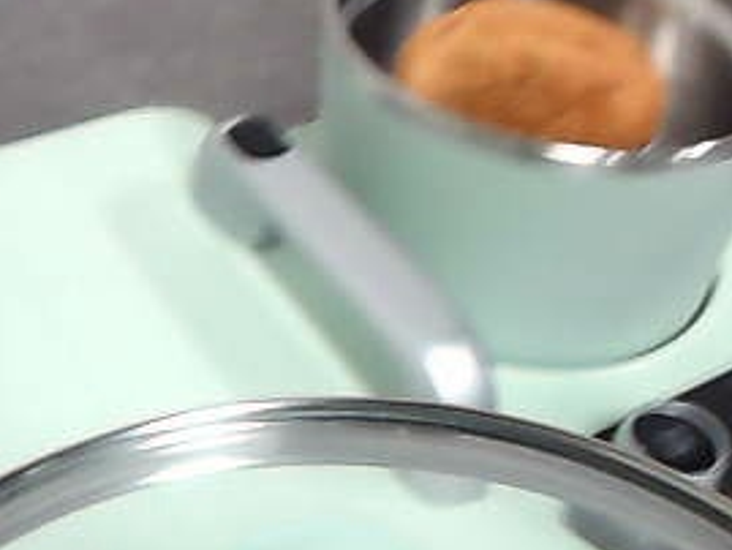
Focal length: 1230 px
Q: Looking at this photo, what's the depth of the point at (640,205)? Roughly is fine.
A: 37 cm
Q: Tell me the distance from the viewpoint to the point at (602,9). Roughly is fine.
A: 48 cm
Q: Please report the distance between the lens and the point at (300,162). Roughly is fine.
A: 38 cm
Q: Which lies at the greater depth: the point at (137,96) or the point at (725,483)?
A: The point at (137,96)
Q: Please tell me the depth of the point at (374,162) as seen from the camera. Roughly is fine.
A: 39 cm
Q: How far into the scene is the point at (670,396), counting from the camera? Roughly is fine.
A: 41 cm
